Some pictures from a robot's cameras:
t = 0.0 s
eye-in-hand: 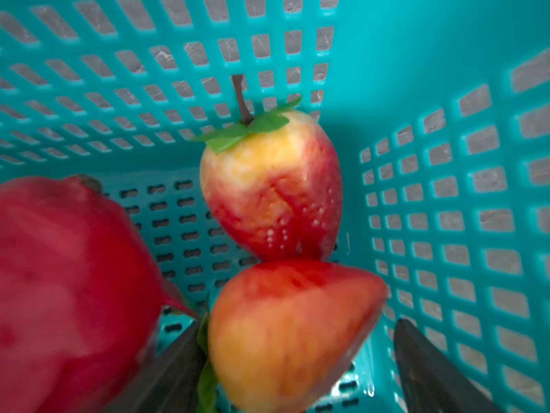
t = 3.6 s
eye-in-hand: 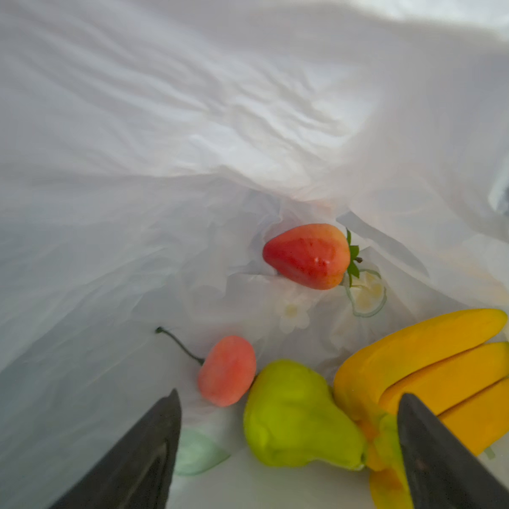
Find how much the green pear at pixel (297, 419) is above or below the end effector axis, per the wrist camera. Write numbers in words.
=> Down: eighty-two millimetres.
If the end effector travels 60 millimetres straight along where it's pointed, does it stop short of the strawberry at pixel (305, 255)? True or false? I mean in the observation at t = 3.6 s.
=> True.
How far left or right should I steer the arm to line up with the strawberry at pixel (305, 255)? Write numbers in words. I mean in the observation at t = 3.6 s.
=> Right: twenty-three millimetres.
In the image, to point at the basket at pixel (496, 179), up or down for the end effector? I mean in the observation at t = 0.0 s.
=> Up.
